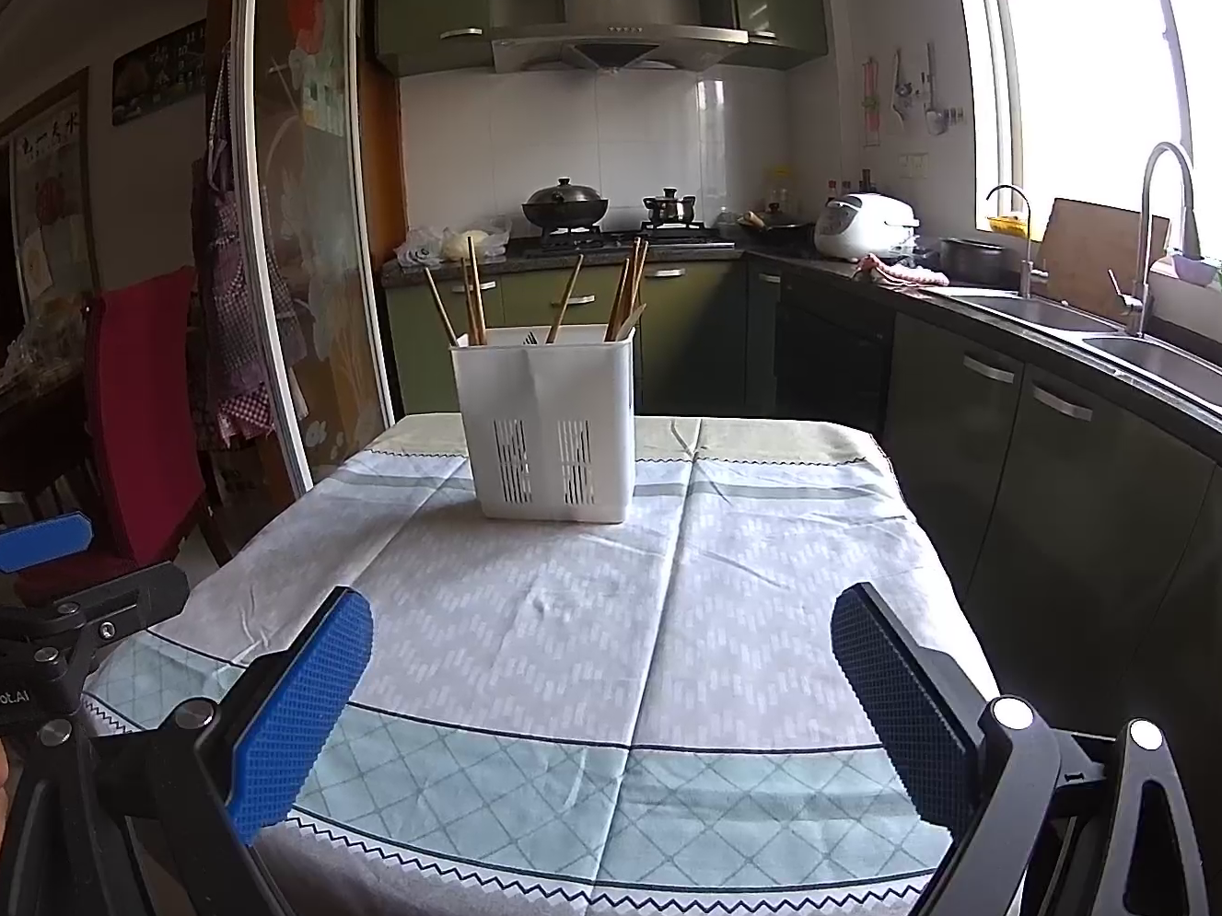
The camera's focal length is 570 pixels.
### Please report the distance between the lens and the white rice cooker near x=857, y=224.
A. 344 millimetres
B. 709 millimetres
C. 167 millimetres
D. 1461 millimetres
D

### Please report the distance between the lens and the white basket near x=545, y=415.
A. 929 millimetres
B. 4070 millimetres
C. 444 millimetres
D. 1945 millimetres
C

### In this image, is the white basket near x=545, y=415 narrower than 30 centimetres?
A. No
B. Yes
B

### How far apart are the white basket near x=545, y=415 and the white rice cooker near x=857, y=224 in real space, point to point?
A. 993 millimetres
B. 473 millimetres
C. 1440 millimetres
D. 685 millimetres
C

